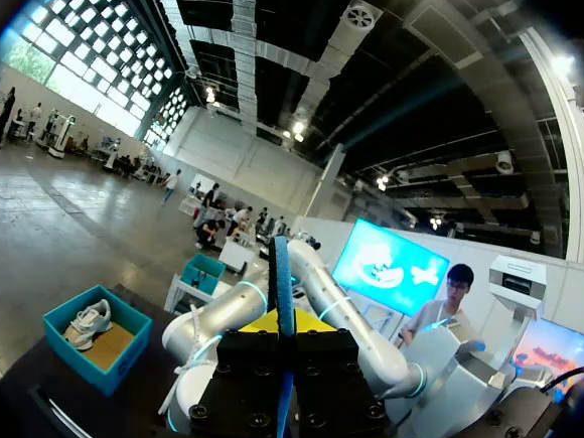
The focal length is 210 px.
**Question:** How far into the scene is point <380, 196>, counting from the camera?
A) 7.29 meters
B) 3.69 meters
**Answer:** A

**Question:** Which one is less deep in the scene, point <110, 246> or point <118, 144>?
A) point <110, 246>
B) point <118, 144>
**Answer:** A

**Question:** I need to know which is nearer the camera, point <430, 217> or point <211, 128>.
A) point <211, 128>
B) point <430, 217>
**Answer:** B

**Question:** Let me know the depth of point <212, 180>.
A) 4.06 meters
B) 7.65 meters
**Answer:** B

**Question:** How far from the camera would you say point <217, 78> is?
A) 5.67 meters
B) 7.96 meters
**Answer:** A

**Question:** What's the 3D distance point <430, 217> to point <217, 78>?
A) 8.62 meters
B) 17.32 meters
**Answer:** A

